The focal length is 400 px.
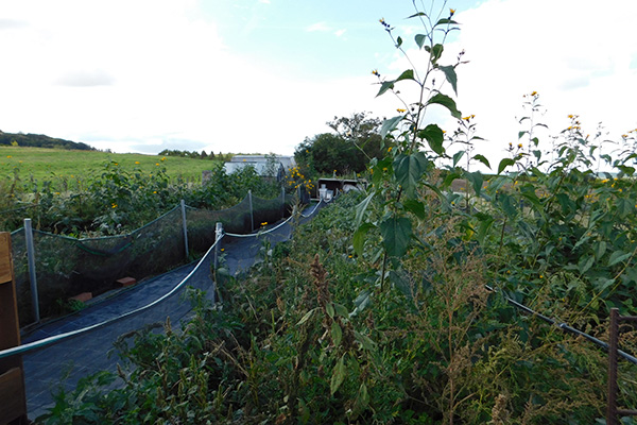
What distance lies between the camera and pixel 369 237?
10.3ft

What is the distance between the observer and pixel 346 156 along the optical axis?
22.6 metres

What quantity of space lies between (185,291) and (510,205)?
6.88 ft

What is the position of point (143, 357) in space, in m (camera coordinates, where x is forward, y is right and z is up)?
(2.22, -0.97, -0.80)

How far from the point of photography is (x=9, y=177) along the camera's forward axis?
25.3 ft

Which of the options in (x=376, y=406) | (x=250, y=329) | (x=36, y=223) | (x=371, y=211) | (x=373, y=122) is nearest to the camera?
(x=376, y=406)

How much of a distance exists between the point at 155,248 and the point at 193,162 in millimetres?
29382

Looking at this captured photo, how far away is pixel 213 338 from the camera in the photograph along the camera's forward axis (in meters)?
2.44

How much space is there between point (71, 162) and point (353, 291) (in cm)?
2752

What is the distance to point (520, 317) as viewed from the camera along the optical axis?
2.08 meters

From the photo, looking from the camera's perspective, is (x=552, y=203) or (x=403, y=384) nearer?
(x=403, y=384)

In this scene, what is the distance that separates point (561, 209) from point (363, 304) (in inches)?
85.8

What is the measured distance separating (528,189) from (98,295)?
523 cm

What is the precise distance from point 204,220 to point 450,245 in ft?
19.3

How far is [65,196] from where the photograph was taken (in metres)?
7.13

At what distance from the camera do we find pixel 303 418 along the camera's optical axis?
1631mm

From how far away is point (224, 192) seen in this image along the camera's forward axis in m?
9.69

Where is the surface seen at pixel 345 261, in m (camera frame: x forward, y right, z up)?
(3.35, 0.23, -0.41)

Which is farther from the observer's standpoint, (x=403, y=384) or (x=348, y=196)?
(x=348, y=196)

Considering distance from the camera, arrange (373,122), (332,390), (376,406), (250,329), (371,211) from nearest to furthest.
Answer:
(332,390)
(376,406)
(371,211)
(250,329)
(373,122)

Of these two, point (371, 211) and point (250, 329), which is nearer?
point (371, 211)

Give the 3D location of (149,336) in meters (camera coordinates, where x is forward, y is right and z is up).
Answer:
(2.29, -0.97, -0.71)

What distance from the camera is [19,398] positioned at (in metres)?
1.75
